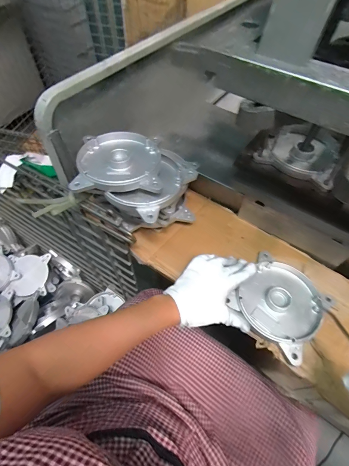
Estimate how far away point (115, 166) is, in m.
0.45
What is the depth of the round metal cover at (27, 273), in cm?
88.1
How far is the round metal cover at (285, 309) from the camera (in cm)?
44.1
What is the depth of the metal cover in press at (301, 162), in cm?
50.0
